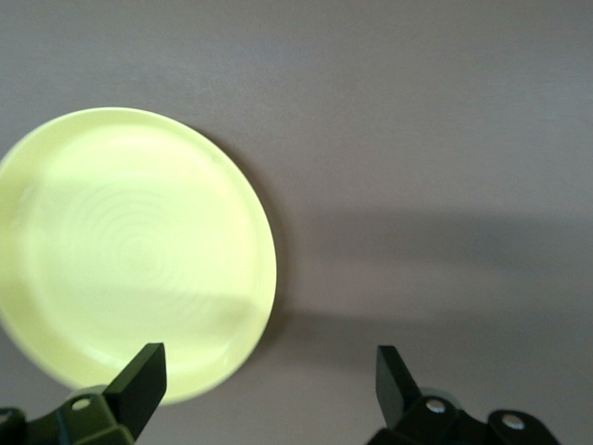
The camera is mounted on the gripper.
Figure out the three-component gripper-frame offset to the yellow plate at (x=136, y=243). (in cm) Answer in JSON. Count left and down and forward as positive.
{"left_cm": 9.1, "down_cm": -4.0, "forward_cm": 6.8}

